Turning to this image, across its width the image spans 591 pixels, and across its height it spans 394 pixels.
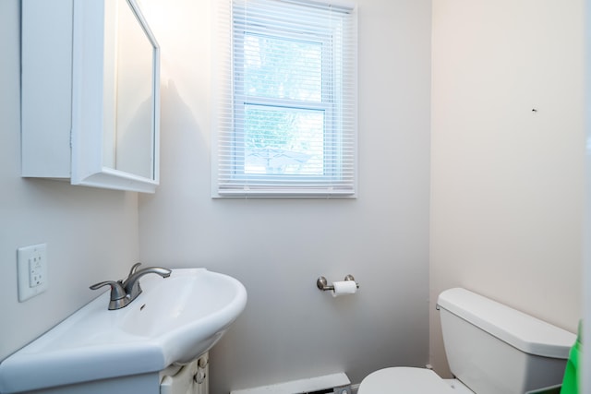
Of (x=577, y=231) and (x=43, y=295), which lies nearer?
(x=43, y=295)

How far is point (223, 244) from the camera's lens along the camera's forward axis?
123cm

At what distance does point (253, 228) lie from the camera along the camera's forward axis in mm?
1256

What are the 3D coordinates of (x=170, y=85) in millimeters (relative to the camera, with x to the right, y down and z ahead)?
(-611, -546, 1176)

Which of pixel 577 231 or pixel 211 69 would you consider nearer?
pixel 577 231

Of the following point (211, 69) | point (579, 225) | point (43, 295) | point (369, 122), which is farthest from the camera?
point (369, 122)

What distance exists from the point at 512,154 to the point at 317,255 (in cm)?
100

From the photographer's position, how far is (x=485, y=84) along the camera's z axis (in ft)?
3.79

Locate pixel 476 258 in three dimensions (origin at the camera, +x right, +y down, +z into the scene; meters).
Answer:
(0.89, 0.31, 1.19)

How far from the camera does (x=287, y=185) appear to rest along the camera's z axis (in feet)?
4.23

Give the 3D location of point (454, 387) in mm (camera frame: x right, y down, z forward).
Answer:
(678, 809, 1024)

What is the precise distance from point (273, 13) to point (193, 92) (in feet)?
1.95

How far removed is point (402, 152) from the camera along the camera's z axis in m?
1.46

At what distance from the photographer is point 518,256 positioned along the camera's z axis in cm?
100

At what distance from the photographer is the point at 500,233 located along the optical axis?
3.53 feet

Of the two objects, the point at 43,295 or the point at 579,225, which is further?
the point at 579,225

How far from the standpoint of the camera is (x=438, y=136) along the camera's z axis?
1.44 metres

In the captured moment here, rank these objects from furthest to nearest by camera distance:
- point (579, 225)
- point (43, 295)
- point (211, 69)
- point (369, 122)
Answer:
point (369, 122)
point (211, 69)
point (579, 225)
point (43, 295)

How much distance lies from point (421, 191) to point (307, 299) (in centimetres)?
95

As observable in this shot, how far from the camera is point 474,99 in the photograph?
3.98 ft

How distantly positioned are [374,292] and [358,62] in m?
1.34

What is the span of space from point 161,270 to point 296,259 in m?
0.67

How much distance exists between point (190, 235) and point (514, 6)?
1.77 metres
